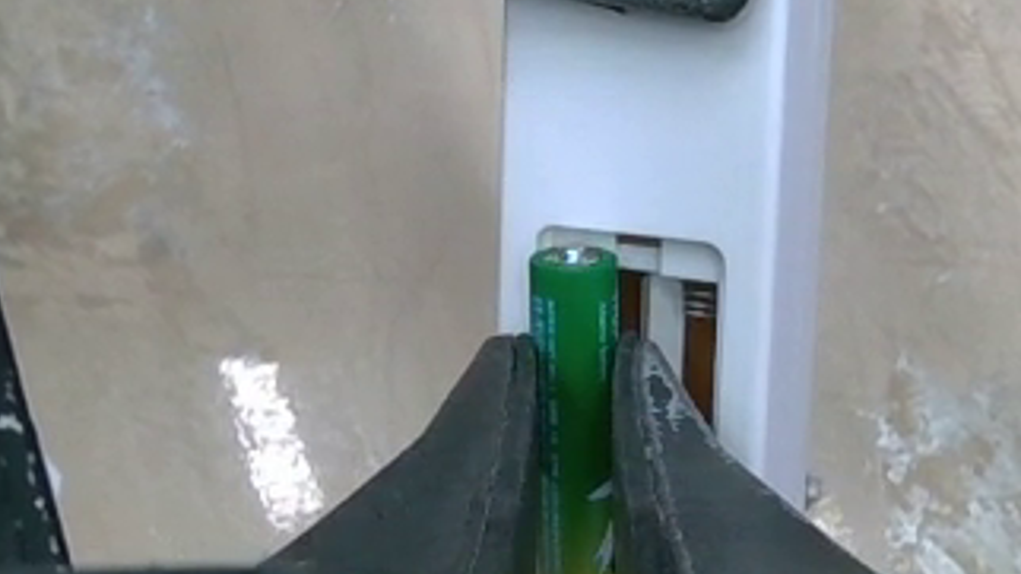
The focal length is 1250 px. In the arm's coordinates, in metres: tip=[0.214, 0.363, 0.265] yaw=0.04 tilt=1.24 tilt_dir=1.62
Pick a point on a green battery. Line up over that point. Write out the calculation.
Green battery: pixel (575, 283)
Spot straight below the gripper: (577, 365)
Gap right in the picture ≈ 0.001 m
Gap up in the picture ≈ 0.005 m
Picture right, in the arm's axes = (cos(yaw), sin(yaw)) = (cos(0.04), sin(0.04)) = (0.999, 0.040)
Picture up, in the arm's axes = (-sin(yaw), cos(yaw)) = (-0.040, 0.999)
Move = gap right × picture right + gap up × picture up = 0.001 × (0.999, 0.040) + 0.005 × (-0.040, 0.999) = (0.001, 0.005) m
Target = tip + move = (0.214, 0.363) + (0.001, 0.005) = (0.215, 0.368) m
Length of the move = √(0.001² + 0.005²) = 0.005 m
Lined up before the move (within 0.02 m)? 0.005 < 0.02, so yes
